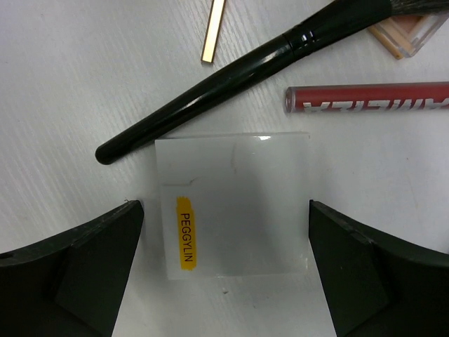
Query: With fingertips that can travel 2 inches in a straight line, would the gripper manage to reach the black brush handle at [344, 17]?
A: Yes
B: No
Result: B
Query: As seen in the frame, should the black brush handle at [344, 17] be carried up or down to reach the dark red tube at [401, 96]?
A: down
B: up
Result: A
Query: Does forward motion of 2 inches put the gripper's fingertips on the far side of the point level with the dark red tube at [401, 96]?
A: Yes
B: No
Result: A
